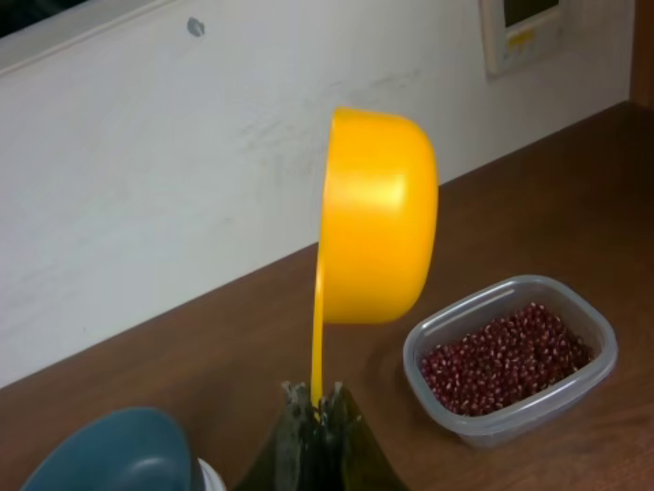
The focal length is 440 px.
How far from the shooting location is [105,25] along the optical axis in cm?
46.8

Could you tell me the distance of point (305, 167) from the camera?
2.033 feet

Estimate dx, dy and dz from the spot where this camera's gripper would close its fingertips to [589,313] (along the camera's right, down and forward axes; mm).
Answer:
(217, 21, 269)

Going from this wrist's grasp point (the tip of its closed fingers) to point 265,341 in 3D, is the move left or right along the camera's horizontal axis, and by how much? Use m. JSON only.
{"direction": "left", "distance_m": 0.079}

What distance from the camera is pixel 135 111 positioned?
1.707ft

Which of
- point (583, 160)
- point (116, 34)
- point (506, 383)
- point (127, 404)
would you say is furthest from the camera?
point (583, 160)

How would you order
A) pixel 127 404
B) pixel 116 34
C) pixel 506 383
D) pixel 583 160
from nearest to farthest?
pixel 506 383, pixel 116 34, pixel 127 404, pixel 583 160

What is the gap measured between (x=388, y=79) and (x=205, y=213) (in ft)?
1.010

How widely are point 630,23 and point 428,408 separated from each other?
656 mm

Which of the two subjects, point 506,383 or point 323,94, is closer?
point 506,383

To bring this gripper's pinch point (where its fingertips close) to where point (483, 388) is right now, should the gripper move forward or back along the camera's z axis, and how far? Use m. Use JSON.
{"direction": "forward", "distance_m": 0.284}

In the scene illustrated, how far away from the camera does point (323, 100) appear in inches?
22.70

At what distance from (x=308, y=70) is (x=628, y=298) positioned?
17.33 inches

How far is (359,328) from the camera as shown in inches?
21.00

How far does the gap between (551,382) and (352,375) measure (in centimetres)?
20.1

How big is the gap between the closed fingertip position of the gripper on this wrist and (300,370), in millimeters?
432

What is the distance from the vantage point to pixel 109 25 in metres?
0.470

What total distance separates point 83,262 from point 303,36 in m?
0.414

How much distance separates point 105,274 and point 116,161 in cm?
17.0

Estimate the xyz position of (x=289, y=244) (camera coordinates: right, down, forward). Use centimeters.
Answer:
(-5.8, -0.1, 68.0)

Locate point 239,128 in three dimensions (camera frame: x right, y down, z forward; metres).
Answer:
(-0.113, -0.149, 0.565)

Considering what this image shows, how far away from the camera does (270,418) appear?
0.476 metres

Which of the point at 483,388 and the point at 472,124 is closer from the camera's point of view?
the point at 483,388

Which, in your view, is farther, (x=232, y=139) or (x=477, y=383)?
(x=232, y=139)

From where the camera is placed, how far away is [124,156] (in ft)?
1.782

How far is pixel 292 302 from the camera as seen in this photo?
1.985 ft

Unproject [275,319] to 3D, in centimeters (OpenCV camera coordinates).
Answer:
(-6.8, 9.9, 58.9)
